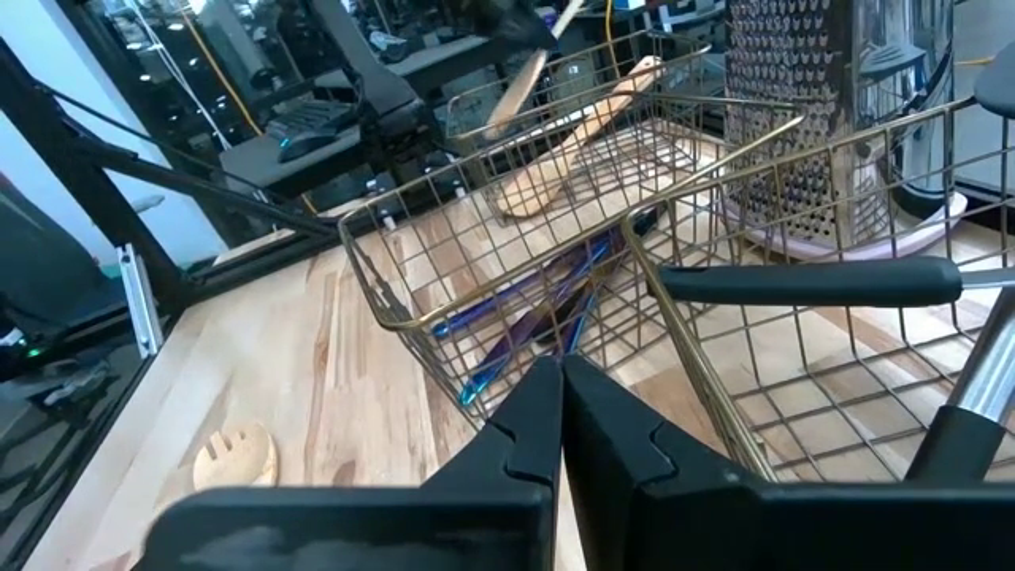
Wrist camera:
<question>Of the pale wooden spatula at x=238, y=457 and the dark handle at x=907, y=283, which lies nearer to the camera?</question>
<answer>the dark handle</answer>
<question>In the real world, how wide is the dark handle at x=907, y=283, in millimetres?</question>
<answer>around 16 mm</answer>
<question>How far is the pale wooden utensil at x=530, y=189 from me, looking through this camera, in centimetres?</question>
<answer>around 63 cm</answer>
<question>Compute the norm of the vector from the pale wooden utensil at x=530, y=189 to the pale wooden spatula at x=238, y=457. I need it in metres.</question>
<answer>around 0.41 m</answer>
